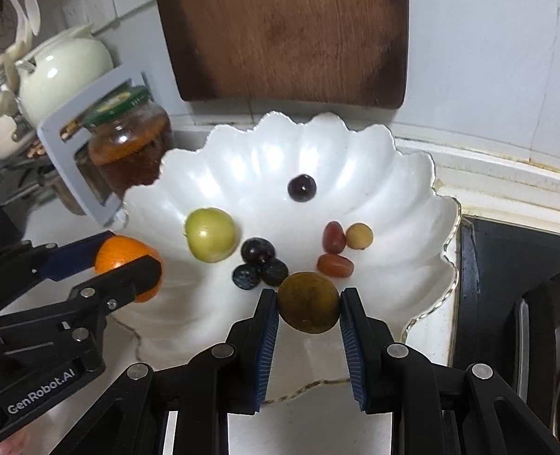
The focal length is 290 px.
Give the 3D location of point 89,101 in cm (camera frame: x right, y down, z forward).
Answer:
(-24.0, -15.0, 27.2)

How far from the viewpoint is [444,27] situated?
178mm

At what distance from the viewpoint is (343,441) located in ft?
0.48

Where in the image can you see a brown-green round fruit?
[308, 302]

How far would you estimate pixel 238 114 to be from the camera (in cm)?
35.6

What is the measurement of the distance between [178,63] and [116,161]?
0.14 metres

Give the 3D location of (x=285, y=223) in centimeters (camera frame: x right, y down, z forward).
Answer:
(0.5, -0.4, 28.1)

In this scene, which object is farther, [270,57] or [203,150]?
[203,150]

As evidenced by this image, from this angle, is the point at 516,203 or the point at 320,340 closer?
the point at 320,340

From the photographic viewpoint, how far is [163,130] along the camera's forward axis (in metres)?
0.28

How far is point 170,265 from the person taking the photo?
9.94 inches

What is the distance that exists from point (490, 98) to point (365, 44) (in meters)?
0.14

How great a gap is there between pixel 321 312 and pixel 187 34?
0.31m

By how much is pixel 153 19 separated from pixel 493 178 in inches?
18.30

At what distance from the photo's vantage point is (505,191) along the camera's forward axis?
249 millimetres

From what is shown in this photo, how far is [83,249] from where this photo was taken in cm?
14.6

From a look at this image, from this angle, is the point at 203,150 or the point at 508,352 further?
the point at 203,150

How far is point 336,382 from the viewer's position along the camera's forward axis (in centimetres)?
12.3
